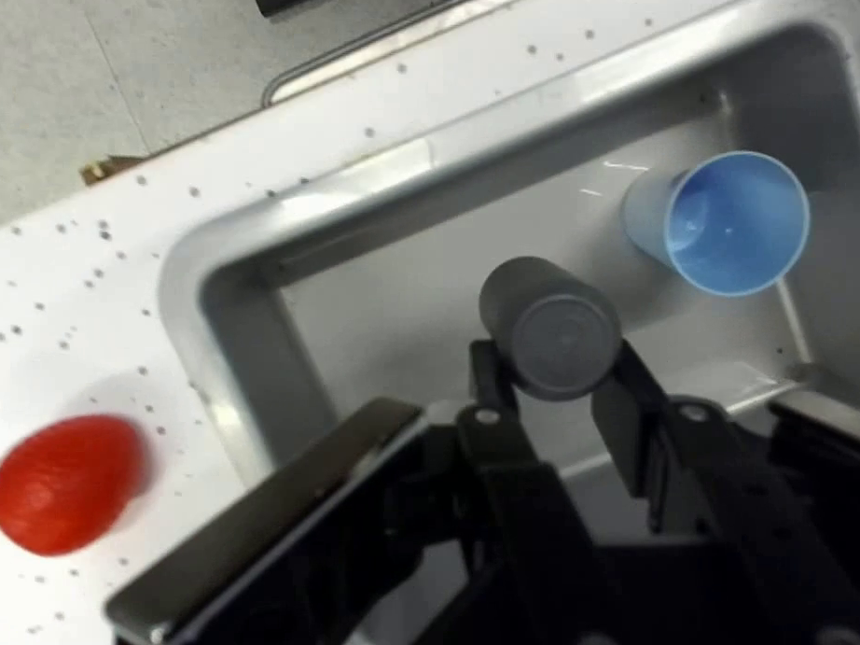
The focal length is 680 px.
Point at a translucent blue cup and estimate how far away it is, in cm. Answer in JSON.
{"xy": [728, 222], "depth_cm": 26.1}
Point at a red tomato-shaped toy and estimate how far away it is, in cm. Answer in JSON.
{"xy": [68, 483], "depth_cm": 22.2}
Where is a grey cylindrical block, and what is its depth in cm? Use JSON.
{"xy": [554, 332], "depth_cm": 14.9}
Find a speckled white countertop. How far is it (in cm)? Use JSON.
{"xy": [32, 301], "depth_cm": 23.7}
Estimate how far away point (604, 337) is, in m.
0.149
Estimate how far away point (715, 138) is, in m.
0.281
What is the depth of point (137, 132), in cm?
75.5
